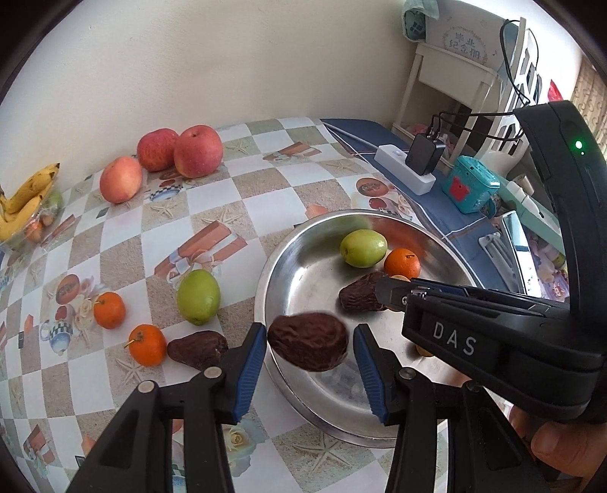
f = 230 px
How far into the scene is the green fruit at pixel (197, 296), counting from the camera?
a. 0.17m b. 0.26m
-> a
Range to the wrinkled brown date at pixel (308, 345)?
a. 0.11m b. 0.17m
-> a
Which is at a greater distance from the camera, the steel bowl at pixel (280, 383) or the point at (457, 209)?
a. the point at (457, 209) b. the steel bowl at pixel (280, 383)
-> a
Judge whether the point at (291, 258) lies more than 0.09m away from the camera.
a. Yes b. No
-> a
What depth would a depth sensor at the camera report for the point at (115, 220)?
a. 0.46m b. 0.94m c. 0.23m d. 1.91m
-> c
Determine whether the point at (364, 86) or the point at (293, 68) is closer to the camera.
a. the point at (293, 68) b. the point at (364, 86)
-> a
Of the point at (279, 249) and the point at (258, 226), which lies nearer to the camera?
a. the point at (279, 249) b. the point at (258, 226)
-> a
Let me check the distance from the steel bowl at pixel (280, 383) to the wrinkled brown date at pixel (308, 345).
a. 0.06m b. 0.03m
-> a
